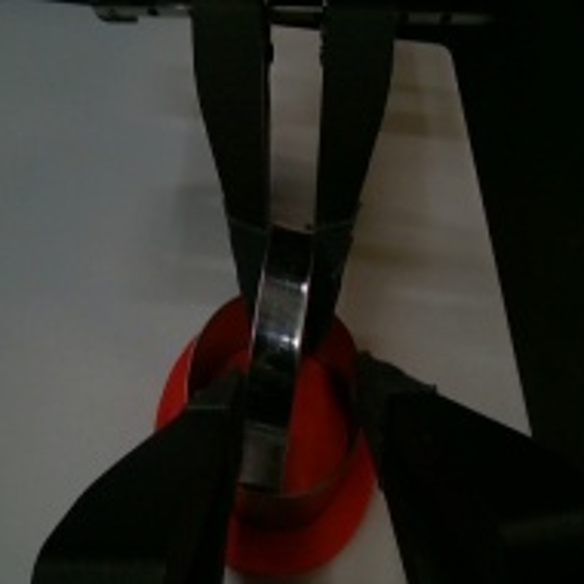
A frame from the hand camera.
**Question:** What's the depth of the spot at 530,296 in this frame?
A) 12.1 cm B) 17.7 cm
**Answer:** B

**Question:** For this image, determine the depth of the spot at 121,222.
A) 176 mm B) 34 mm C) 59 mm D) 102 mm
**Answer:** A

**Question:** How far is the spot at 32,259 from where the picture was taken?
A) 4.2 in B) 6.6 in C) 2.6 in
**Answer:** B

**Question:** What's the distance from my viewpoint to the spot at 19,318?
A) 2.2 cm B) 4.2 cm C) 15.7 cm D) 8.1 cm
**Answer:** C

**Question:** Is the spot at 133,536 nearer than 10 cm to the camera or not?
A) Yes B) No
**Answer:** A

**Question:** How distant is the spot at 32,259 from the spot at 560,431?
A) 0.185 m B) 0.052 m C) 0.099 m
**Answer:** A

